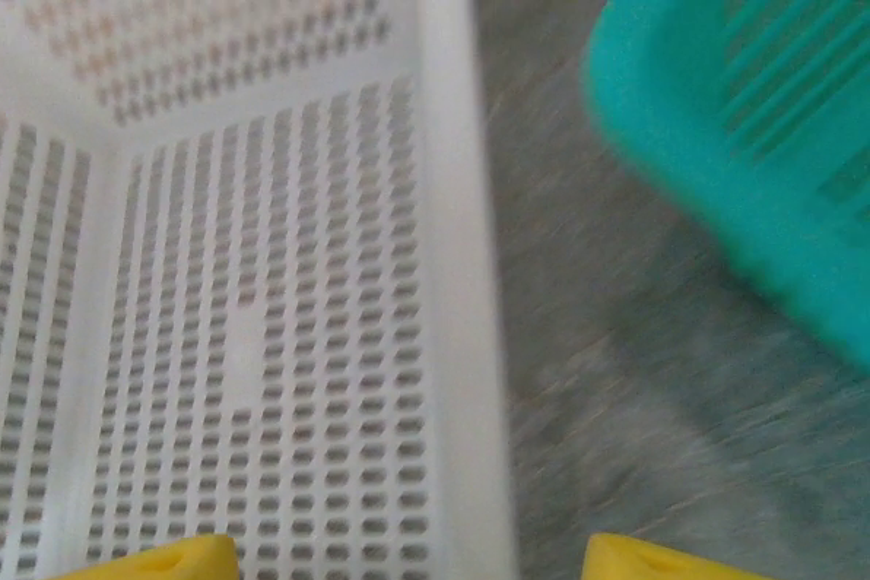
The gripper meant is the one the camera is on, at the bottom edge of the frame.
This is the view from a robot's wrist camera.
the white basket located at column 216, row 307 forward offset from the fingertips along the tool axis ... 186 millimetres
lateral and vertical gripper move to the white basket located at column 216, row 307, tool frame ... 93 millimetres left, then 31 millimetres down
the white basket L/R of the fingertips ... left
